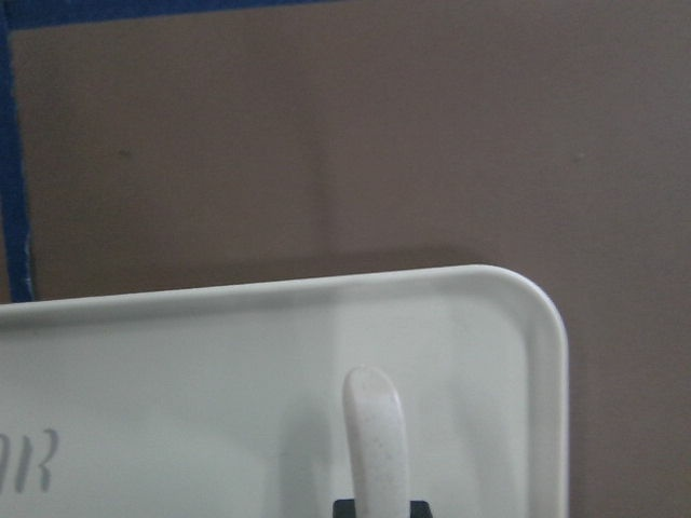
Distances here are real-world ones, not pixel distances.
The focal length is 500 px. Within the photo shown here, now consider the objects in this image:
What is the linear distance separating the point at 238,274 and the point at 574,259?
0.128m

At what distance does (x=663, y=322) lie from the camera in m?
0.195

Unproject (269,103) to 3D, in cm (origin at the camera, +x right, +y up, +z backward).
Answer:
(-2.8, 5.8, -18.3)

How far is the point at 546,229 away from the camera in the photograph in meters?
0.191

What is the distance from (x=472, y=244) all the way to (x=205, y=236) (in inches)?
3.92

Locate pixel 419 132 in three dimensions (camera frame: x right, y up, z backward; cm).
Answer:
(2.7, 4.8, -18.6)

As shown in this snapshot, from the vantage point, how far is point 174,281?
0.610 feet

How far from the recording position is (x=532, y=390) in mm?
193

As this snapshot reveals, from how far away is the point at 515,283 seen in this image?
186 millimetres

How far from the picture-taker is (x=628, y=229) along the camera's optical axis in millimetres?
192

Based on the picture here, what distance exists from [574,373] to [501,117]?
103mm

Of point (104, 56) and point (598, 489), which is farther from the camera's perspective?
point (598, 489)

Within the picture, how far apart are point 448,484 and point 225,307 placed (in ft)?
0.358

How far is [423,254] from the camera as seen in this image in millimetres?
189

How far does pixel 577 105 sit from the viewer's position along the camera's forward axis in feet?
0.613

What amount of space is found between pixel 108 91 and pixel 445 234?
0.133 m

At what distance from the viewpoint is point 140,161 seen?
182 millimetres

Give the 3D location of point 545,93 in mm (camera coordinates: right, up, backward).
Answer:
(74, 63, -186)

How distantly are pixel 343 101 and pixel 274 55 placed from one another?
30 mm
